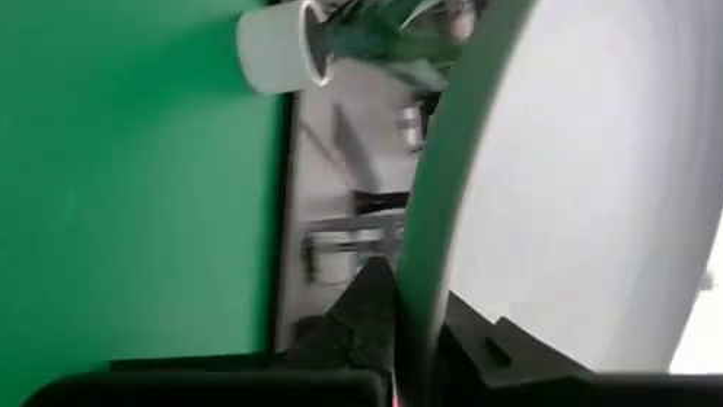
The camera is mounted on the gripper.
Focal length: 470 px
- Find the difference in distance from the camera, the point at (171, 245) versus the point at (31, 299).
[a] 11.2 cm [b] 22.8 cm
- [a]
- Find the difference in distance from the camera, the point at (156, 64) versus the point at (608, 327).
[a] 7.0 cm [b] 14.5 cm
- [b]
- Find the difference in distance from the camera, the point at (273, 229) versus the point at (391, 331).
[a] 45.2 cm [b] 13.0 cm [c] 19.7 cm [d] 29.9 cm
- [a]
